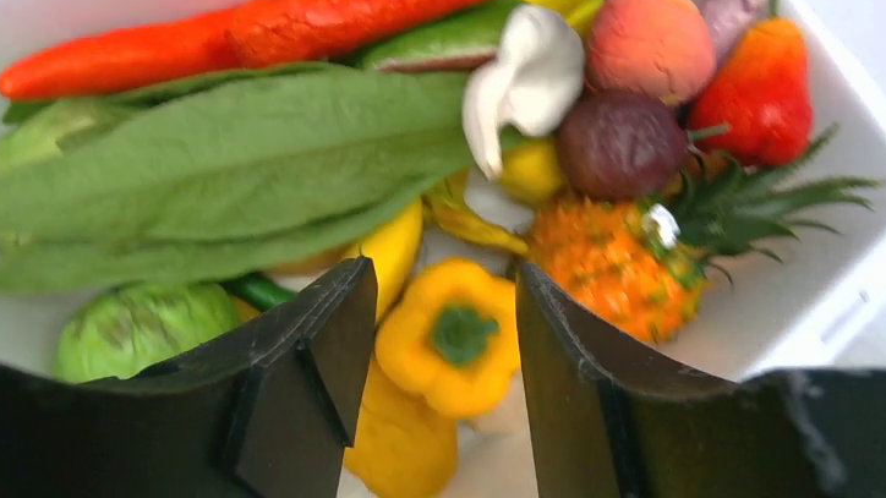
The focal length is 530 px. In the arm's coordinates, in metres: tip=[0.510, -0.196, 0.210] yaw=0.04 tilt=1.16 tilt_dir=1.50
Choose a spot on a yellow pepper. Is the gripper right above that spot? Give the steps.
Yellow pepper: at (447, 333)
Where the gripper would land: (399, 301)
Offset right in the image ~ 0.021 m
Offset up in the image ~ -0.014 m
Image right, in the arm's axes = (cos(yaw), sin(yaw)) = (cos(0.04), sin(0.04)) = (0.999, 0.040)
Image up, in the arm's axes = (-sin(yaw), cos(yaw)) = (-0.040, 0.999)
Move = offset right * image right + offset up * image up = 0.021 * (0.999, 0.040) + (-0.014) * (-0.040, 0.999) = (0.022, -0.013) m
New position = tip + move = (0.510, -0.196) + (0.022, -0.013) = (0.532, -0.209) m
Length of the move = sqrt(0.022**2 + (-0.013)**2) = 0.026 m
Lined up (within 0.02 m)? 0.026 >= 0.02, so no
